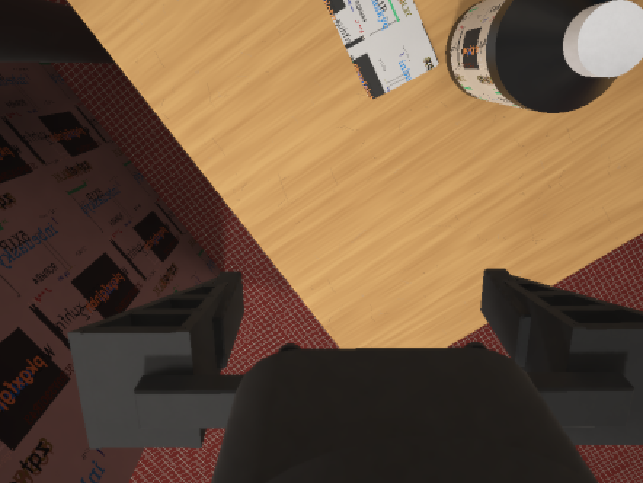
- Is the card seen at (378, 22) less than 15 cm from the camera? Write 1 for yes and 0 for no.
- 0
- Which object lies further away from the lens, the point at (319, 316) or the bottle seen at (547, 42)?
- the point at (319, 316)
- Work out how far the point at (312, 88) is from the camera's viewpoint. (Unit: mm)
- That's 359 mm.
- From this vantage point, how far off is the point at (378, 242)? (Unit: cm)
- 39.8 cm, roughly.
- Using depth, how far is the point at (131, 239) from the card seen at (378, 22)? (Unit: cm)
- They're about 72.5 cm apart.
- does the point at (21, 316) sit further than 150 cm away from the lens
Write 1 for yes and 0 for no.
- 0
